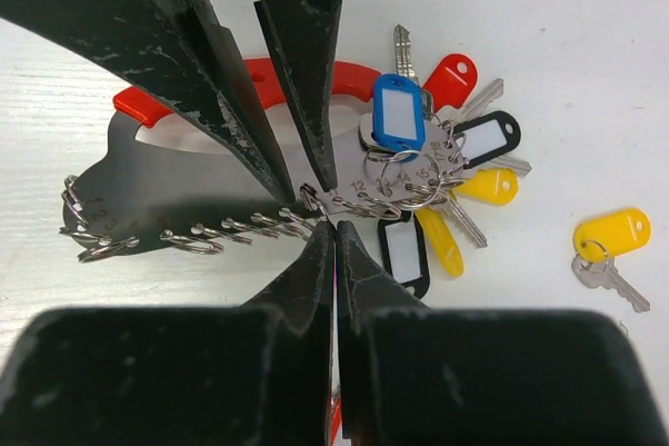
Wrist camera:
If the column index for the red loop handle @ (353, 79) were accidentally copied from the loose yellow-tagged key @ (609, 235), would it be too small or too large, with columns numbered left to right?
=> too large
Reading the picture downward from its upper edge, which comes last, the red loop handle @ (353, 79) or the loose yellow-tagged key @ (609, 235)?
=> the loose yellow-tagged key
True or false: from the camera, it is false that the red loop handle @ (353, 79) is left of the loose yellow-tagged key @ (609, 235)?
=> false
If you read the image row by row starting at the top edge, which of the red loop handle @ (353, 79) or the loose yellow-tagged key @ (609, 235) comes up first?
=> the red loop handle
